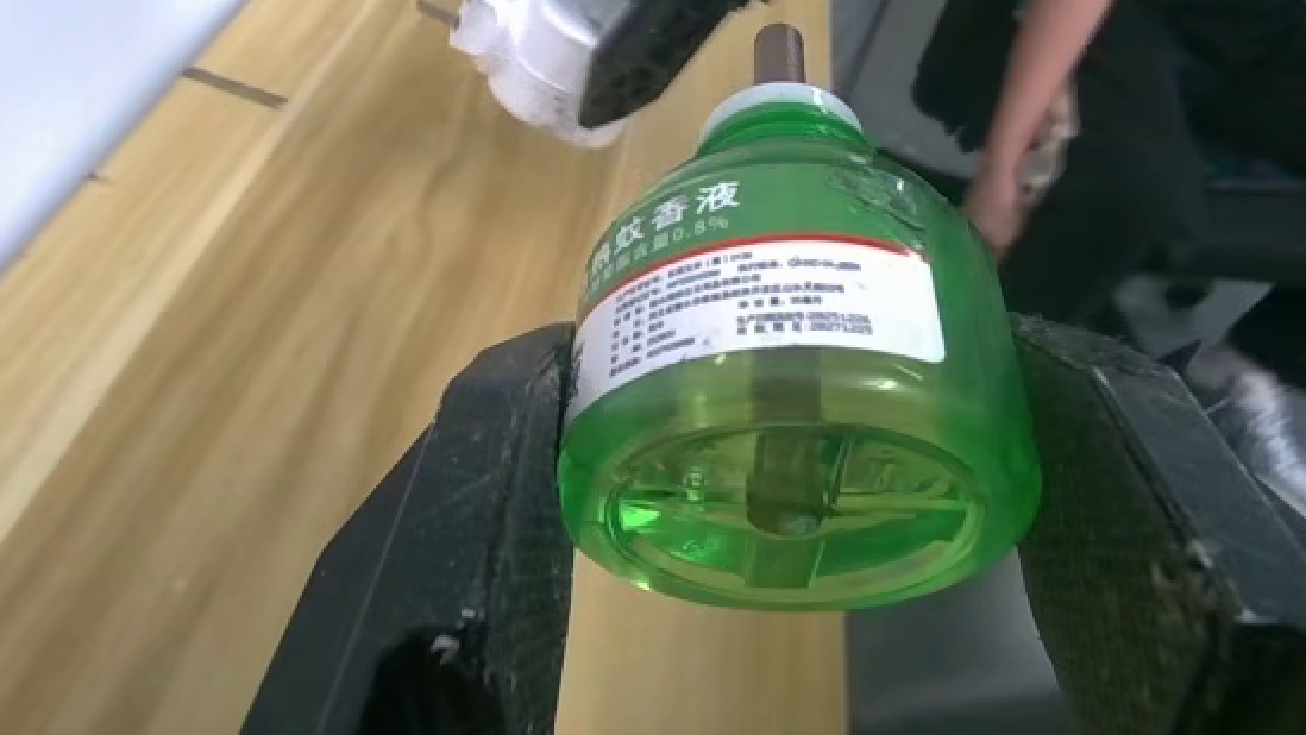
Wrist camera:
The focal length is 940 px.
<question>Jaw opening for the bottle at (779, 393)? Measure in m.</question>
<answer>0.048 meters</answer>
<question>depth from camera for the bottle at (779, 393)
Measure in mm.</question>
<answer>72 millimeters</answer>
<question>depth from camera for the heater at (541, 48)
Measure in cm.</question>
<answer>31.0 centimeters</answer>
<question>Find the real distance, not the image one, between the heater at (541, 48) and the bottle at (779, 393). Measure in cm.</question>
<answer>25.9 centimeters</answer>
